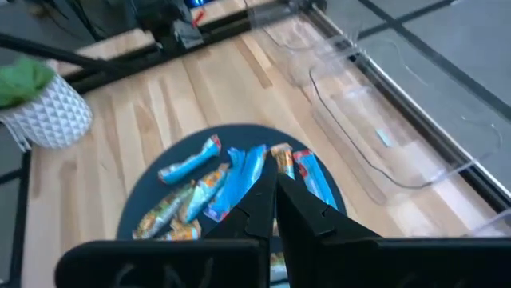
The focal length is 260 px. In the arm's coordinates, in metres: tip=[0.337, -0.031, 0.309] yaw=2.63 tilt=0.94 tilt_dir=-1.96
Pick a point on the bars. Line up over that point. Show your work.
Bars: pixel (285, 162)
Going straight down, the gripper lands at: (298, 271)
Offset right in the picture ~ -0.007 m
Offset up in the picture ~ 0.164 m
Picture right, in the arm's axes = (cos(yaw), sin(yaw)) = (cos(2.63), sin(2.63)) = (-0.872, 0.490)
Picture up, in the arm's axes = (-sin(yaw), cos(yaw)) = (-0.490, -0.872)
Move = offset right * picture right + offset up * picture up = -0.007 * (-0.872, 0.490) + 0.164 * (-0.490, -0.872) = (-0.074, -0.146) m
Target = tip + move = (0.337, -0.031) + (-0.074, -0.146) = (0.263, -0.177) m
Distance to move = sqrt((-0.074)**2 + (-0.146)**2) = 0.164 m
Lined up before the move (within 0.02 m)? 0.164 >= 0.02, so no
